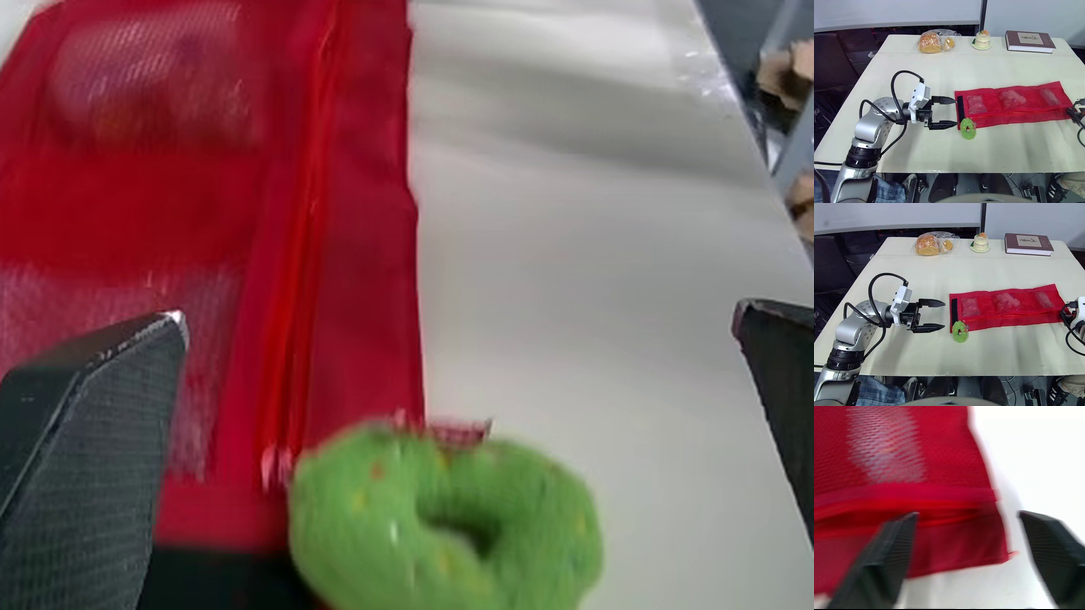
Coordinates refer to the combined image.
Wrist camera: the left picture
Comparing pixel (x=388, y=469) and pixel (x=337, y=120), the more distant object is pixel (x=337, y=120).
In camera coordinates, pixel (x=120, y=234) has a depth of 26.0 centimetres.
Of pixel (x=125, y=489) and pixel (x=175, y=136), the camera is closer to pixel (x=125, y=489).
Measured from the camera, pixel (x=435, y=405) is 24.3 centimetres away.
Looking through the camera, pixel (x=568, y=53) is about 41.3 centimetres away.
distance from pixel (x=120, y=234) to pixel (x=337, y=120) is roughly 10.8 centimetres
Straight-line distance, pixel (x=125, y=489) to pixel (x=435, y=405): 16.7 centimetres.
